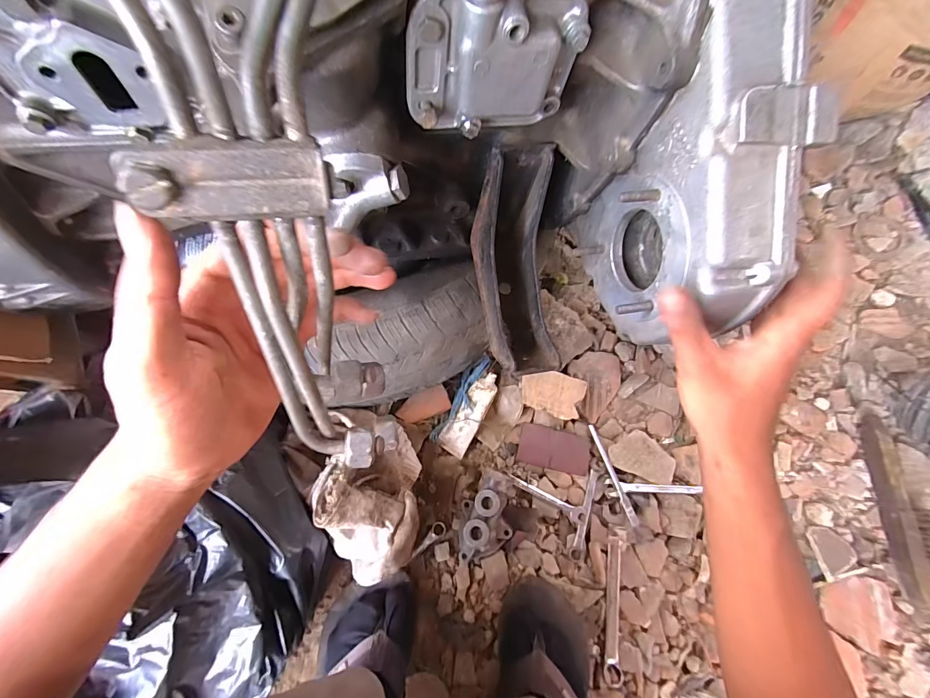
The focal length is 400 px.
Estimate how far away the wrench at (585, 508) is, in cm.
54.5
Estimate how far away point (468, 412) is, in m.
0.560
